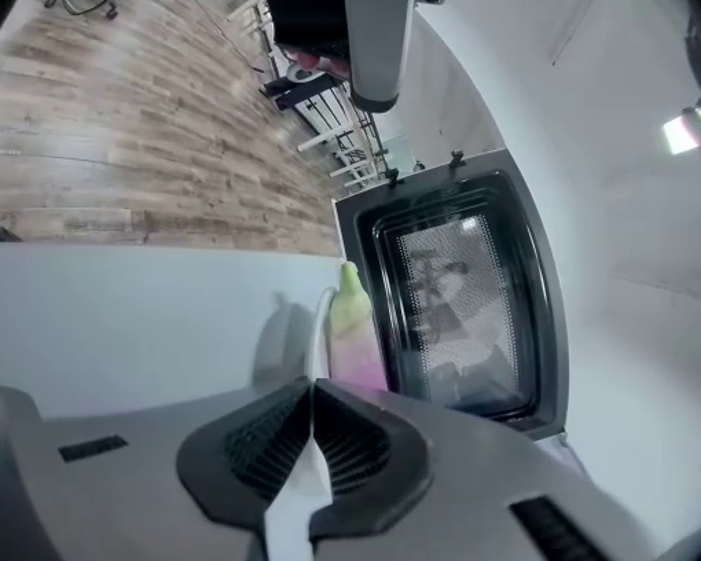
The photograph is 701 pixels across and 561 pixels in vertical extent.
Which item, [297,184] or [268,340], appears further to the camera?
[297,184]

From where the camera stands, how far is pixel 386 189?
0.840 feet

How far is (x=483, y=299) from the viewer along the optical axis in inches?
8.92

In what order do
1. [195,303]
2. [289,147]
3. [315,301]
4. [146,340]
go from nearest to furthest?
[146,340] < [195,303] < [315,301] < [289,147]

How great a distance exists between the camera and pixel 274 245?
148.4 centimetres

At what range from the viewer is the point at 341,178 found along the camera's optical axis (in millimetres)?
3942

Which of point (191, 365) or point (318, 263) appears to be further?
point (318, 263)

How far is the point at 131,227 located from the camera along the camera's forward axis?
1.719 ft

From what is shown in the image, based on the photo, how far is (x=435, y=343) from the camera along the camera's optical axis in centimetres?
24.0

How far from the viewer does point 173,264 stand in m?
0.07

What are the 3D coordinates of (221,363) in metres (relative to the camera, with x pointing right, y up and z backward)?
(-0.061, -0.041, -0.084)

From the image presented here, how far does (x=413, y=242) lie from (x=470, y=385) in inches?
7.32

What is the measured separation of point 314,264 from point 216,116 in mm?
1640

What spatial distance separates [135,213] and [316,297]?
0.93m

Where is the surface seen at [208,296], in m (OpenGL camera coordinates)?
(-0.068, -0.008, -0.085)

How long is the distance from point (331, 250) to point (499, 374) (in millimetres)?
2506

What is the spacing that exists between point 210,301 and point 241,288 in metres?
0.02

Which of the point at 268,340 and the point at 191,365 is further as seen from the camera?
the point at 268,340

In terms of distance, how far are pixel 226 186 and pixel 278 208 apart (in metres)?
0.57

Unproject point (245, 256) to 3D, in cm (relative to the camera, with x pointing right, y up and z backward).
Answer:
(-6.4, 1.5, -11.6)

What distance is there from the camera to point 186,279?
0.248 feet

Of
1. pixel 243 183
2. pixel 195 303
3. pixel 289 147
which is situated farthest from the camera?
pixel 289 147

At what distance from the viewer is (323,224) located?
8.358ft
